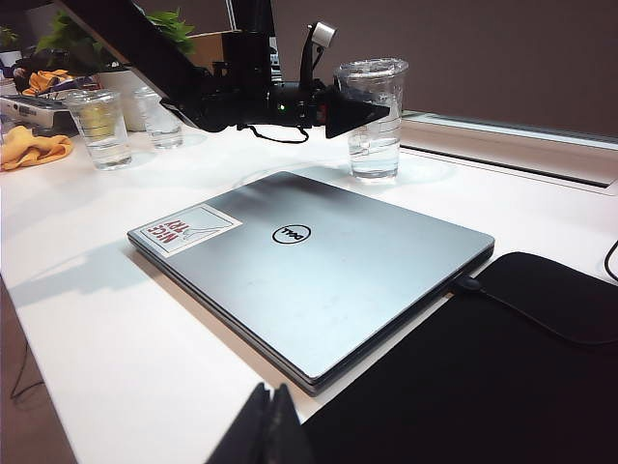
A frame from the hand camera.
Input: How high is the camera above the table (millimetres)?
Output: Approx. 230 mm
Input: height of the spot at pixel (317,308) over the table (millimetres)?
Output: Approx. 19 mm
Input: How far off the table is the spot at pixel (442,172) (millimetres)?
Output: Approx. 0 mm
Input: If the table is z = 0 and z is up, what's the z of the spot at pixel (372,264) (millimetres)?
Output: Approx. 19 mm
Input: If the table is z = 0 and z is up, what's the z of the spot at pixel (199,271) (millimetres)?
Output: Approx. 18 mm
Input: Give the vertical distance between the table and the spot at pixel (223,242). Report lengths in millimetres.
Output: Approx. 20 mm
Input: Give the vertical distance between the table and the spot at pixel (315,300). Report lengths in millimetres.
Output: Approx. 18 mm
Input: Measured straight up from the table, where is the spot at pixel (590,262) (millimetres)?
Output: Approx. 0 mm
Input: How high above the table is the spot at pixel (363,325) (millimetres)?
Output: Approx. 19 mm
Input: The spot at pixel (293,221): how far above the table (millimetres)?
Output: Approx. 20 mm
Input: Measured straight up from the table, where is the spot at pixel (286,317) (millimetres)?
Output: Approx. 19 mm
